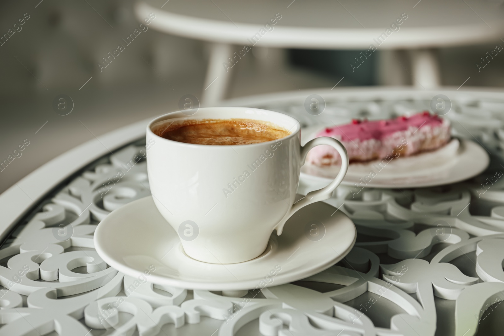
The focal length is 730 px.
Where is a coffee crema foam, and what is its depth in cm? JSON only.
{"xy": [222, 131], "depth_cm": 44.1}
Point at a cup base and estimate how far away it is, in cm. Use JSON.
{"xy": [218, 262], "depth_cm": 40.0}
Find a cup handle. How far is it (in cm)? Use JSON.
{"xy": [326, 189], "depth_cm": 41.3}
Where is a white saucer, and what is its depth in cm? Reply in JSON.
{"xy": [176, 268], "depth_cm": 38.8}
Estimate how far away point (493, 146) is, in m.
0.580
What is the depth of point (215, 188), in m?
0.380
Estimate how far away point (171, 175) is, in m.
0.387
